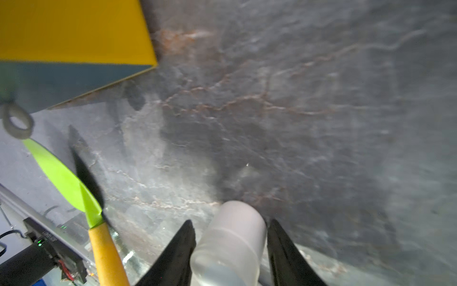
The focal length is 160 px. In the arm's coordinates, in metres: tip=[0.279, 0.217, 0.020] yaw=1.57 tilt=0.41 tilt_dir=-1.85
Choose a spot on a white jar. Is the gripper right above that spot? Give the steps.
White jar: at (226, 257)
Spot straight below the gripper: (229, 231)
Error right in the image: about 0.006 m
Error up in the image: about 0.008 m (as if seen from straight overhead; perspective puts the point's pixel below the landing spot)
Image right, in the arm's axes = (cos(yaw), sin(yaw)) = (cos(1.57), sin(1.57)) = (0.001, 1.000)
Image up, in the arm's axes = (-sin(yaw), cos(yaw)) = (-1.000, 0.001)
Move = error right * image right + error up * image up = 0.006 * (0.001, 1.000) + 0.008 * (-1.000, 0.001) = (-0.008, 0.006) m
New position = tip + move = (0.279, 0.217) + (-0.008, 0.006) = (0.271, 0.223) m
Length of the move = sqrt((-0.008)^2 + 0.006^2) = 0.010 m
Lined up (within 0.02 m)? 0.010 < 0.02, so yes
